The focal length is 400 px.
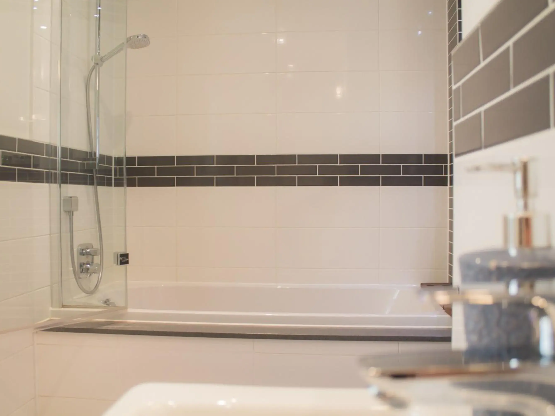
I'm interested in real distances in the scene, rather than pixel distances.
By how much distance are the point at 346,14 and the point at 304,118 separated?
61cm

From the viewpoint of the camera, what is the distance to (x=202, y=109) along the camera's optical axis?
7.40ft

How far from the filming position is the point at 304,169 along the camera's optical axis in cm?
222

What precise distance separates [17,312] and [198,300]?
0.95 meters

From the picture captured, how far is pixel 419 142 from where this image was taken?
2192mm

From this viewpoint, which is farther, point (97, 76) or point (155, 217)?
point (155, 217)

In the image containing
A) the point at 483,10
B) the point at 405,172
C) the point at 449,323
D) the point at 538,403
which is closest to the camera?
the point at 538,403

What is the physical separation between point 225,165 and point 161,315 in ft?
3.11

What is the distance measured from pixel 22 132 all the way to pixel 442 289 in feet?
5.48

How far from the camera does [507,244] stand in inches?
13.7

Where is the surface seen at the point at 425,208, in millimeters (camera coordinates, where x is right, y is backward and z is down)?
(811, -2204, 5)

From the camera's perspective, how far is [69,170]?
1603mm

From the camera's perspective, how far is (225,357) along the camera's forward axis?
1.48 meters

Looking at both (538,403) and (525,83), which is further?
(525,83)

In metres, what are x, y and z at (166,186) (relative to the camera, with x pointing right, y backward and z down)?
(-0.64, -2.28, -0.12)

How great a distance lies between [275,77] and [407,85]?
2.36 ft

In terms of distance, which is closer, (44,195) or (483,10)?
(483,10)

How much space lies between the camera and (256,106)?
223cm

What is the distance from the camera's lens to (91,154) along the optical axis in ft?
5.54

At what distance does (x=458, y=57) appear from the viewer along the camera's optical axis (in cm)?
58

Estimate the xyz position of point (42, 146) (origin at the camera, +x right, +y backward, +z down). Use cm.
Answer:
(-96, -160, -25)

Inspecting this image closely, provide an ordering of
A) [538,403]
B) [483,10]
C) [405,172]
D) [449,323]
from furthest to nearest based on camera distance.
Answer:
[405,172] → [449,323] → [483,10] → [538,403]

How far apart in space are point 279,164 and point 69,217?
1.10m
